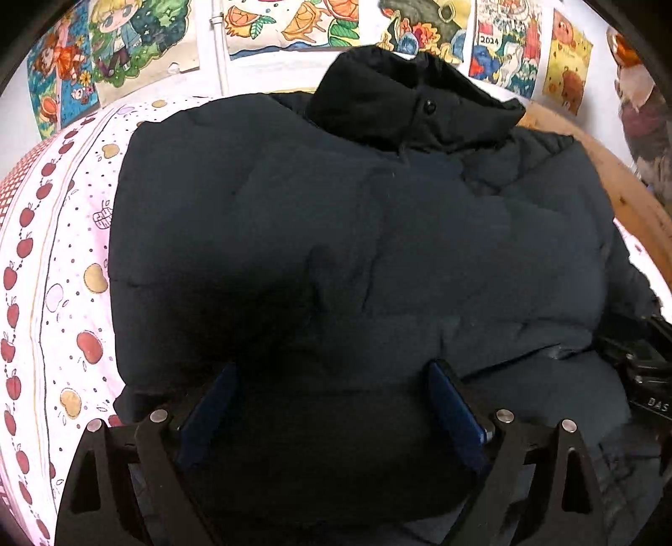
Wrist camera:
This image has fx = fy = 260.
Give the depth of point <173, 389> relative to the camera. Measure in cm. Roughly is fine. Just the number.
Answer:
9
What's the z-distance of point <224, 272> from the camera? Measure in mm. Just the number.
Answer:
109
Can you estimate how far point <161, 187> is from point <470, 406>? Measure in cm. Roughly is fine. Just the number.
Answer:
18
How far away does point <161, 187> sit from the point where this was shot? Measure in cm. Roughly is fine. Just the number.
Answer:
11
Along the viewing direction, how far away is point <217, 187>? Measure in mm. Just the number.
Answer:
121
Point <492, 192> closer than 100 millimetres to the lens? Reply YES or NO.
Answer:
NO
